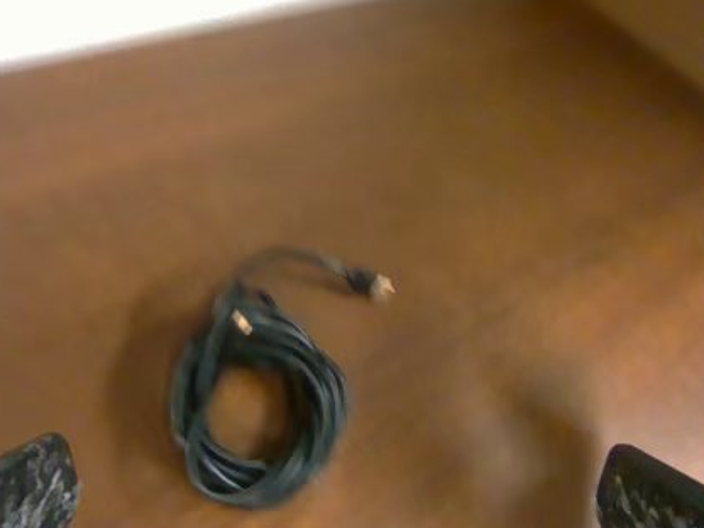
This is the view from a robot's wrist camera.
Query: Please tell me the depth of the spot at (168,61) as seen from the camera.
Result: Roughly 52.1 centimeters
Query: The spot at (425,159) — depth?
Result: Roughly 53.4 centimeters
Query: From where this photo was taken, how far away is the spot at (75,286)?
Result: Roughly 36.7 centimeters
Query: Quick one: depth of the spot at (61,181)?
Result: Roughly 41.3 centimeters
